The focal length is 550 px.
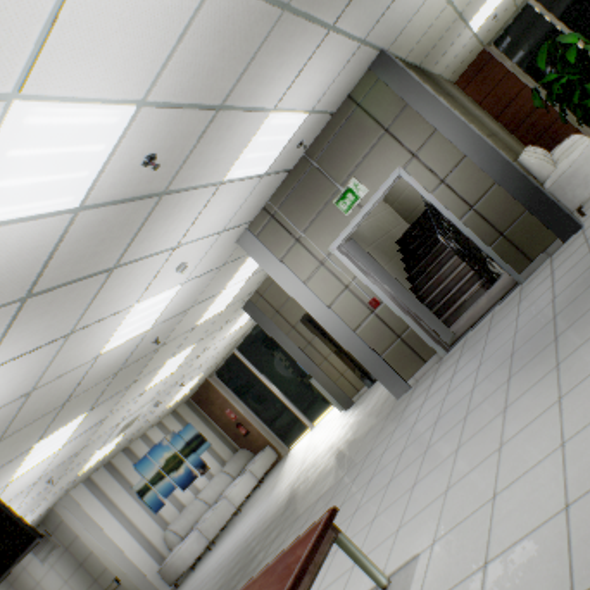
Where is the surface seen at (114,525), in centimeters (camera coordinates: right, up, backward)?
(-405, -523, -1390)

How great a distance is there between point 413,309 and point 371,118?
8.95ft

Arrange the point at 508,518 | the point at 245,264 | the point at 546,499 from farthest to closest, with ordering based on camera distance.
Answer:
1. the point at 245,264
2. the point at 508,518
3. the point at 546,499

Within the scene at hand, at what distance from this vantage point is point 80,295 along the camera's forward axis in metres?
5.60

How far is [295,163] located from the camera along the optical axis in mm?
7524

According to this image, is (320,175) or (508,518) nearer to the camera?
(508,518)

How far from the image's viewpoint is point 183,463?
16093 mm

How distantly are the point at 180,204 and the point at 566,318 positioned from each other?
3.78 meters

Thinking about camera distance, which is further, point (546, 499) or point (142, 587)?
point (142, 587)

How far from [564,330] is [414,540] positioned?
6.13 ft

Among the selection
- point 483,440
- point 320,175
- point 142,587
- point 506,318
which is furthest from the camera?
point 142,587

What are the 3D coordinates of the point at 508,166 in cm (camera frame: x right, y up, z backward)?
(261, 157, -637)

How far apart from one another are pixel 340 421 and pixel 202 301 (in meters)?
4.20

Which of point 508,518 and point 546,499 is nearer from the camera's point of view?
point 546,499

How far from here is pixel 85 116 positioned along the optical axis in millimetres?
3508

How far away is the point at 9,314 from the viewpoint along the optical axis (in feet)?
15.9

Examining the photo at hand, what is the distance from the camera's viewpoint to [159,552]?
553 inches

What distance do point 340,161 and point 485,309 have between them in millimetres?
2865

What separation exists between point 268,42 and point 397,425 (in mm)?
4485

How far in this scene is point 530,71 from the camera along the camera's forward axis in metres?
11.4

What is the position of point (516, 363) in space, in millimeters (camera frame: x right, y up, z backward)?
(1847, -552, -4464)

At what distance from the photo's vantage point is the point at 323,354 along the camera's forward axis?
40.4ft

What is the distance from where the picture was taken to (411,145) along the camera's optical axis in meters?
6.81
